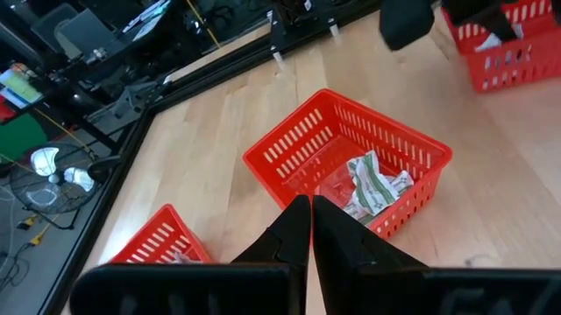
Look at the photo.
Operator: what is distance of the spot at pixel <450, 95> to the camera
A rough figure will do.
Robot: Roughly 0.29m from the viewpoint.
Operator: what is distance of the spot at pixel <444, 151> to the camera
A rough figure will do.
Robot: Roughly 0.19m from the viewpoint.
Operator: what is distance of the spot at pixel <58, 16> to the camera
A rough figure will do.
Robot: Roughly 2.64m from the viewpoint.
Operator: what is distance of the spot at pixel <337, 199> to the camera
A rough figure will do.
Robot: Roughly 0.27m from the viewpoint.
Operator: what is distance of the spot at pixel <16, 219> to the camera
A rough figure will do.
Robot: Roughly 2.66m from the viewpoint.
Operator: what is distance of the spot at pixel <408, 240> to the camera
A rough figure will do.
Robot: Roughly 0.22m from the viewpoint.
